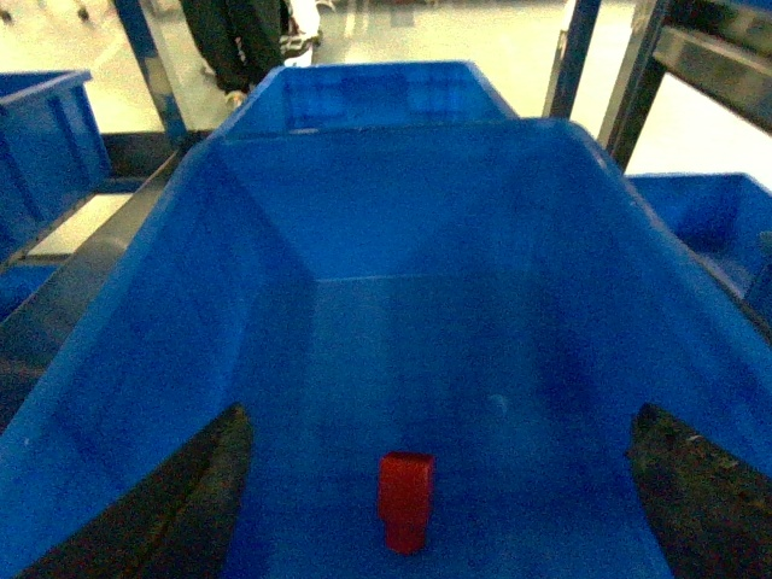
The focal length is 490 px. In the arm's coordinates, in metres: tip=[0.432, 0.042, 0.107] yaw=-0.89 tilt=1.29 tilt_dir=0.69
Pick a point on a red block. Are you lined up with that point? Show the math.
Red block: at (407, 499)
Spot straight below the gripper: below the picture
Offset right in the picture ≈ -0.008 m
Offset up in the picture ≈ 0.058 m
Picture right, in the arm's axes = (cos(yaw), sin(yaw)) = (cos(-0.89), sin(-0.89)) = (0.629, -0.777)
Picture up, in the arm's axes = (-sin(yaw), cos(yaw)) = (0.777, 0.629)
Move = offset right × picture right + offset up × picture up = -0.008 × (0.629, -0.777) + 0.058 × (0.777, 0.629) = (0.040, 0.043) m
Target = tip + move = (0.432, 0.042) + (0.040, 0.043) = (0.472, 0.085) m
Length of the move = √(0.040² + 0.043²) = 0.059 m
Lined up (within 0.02 m)? 0.059 ≥ 0.02, so no
